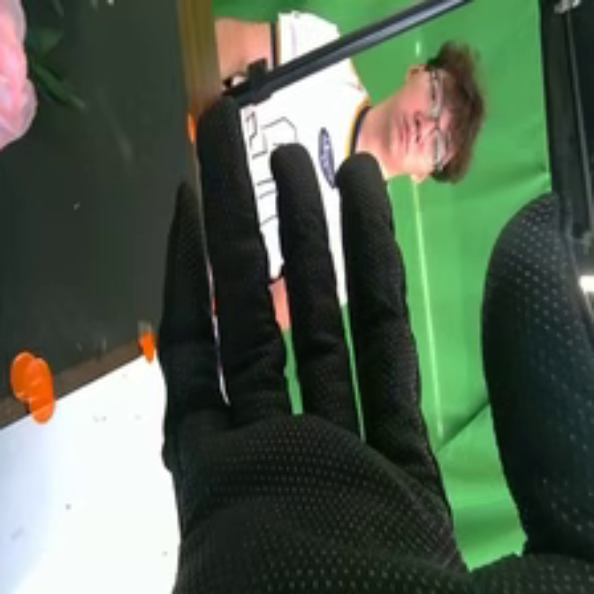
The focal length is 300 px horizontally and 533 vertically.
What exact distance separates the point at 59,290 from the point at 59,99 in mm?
65

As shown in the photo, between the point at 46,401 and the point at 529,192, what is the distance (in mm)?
1539

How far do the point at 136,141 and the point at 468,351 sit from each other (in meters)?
1.328

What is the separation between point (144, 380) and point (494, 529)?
56.84 inches

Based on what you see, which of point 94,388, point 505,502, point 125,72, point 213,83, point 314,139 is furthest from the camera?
point 505,502

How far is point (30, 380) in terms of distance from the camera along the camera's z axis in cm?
13.9

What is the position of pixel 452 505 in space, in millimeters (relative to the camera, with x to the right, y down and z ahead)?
(636, 495, 1244)

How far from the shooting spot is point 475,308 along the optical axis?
1249mm

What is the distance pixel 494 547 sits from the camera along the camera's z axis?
121.4cm

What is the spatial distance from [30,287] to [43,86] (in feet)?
0.218

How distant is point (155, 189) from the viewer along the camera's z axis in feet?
0.837

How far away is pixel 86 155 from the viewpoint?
186 mm

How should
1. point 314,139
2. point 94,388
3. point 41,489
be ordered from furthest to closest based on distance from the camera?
point 314,139 > point 94,388 > point 41,489

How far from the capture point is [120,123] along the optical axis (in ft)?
0.724

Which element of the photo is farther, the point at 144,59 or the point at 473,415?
the point at 473,415

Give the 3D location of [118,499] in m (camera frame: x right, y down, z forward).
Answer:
(-0.110, 0.070, 0.180)

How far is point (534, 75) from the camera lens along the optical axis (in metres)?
1.236

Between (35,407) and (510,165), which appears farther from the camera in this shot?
(510,165)

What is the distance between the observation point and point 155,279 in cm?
24.1

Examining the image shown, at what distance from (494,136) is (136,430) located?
1458 mm

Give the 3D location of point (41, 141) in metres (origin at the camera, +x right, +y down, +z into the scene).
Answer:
(-0.138, -0.046, 0.158)

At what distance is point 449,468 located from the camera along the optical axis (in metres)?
1.250

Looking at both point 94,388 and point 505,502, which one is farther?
point 505,502
